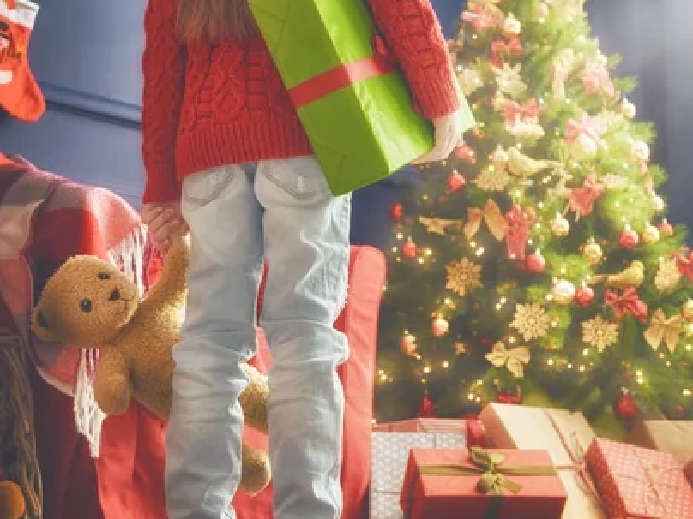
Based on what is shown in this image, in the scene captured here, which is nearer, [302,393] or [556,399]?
[302,393]

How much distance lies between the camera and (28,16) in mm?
3164

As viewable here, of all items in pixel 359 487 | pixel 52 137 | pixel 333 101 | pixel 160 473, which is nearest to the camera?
pixel 333 101

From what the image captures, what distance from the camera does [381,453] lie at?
8.81 ft

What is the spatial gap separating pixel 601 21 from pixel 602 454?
225 centimetres

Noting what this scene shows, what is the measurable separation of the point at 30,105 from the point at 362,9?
6.07 ft

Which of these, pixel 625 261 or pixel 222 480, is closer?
pixel 222 480

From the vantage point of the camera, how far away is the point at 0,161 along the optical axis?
2491 mm

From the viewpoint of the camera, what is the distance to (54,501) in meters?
2.13

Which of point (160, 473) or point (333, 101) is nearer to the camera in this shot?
point (333, 101)

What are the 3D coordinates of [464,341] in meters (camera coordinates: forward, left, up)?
(3.42, -0.34, -0.24)

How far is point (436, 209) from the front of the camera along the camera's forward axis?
3534 millimetres

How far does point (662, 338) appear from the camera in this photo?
3393 mm

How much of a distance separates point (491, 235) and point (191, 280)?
196 cm

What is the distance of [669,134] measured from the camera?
14.1 ft

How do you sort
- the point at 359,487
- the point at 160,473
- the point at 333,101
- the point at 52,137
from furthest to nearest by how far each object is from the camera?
the point at 52,137 → the point at 359,487 → the point at 160,473 → the point at 333,101

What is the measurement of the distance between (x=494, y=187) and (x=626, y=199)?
0.39m

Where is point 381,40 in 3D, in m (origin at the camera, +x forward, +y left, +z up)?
(1.53, -0.05, 0.29)

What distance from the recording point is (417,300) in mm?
3476

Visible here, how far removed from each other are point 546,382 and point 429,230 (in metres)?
0.56

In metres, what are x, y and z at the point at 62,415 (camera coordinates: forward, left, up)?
(2.14, 0.51, -0.28)

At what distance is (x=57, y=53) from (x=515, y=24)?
4.51 feet

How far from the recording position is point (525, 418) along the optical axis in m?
2.91
